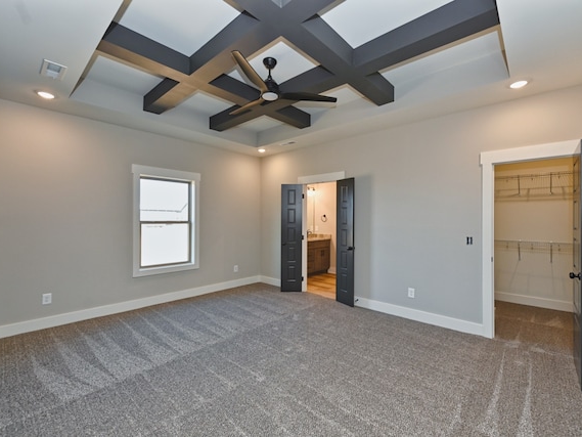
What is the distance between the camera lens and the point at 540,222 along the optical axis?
4.59 metres

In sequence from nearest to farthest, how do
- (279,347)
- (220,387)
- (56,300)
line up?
(220,387), (279,347), (56,300)

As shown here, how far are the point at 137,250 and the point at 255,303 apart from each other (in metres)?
2.00

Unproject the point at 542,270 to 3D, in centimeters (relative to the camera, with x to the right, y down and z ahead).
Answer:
(402, 83, 455)

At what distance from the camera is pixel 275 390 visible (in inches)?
93.8

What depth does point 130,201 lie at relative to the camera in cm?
448

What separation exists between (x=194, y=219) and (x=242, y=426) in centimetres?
377

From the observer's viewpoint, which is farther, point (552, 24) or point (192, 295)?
point (192, 295)

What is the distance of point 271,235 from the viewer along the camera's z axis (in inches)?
242

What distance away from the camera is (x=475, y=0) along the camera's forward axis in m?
2.19

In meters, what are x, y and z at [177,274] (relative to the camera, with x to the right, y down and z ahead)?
(-1.94, 0.96, 5.02)

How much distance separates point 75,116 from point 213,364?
370 cm

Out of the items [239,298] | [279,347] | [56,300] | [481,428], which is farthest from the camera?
[239,298]

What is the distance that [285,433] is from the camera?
75.2 inches

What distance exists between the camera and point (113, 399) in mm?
2292

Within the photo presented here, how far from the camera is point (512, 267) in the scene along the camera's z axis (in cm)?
483

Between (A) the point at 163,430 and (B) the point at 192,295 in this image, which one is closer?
(A) the point at 163,430

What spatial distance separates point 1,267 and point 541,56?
5.93 meters

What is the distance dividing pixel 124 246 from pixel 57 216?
35.2 inches

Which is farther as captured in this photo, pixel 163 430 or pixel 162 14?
pixel 162 14

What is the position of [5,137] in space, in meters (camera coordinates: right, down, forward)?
(-3.34, -0.95, 3.49)

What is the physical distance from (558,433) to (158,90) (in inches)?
195

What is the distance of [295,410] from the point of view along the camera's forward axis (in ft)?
6.99
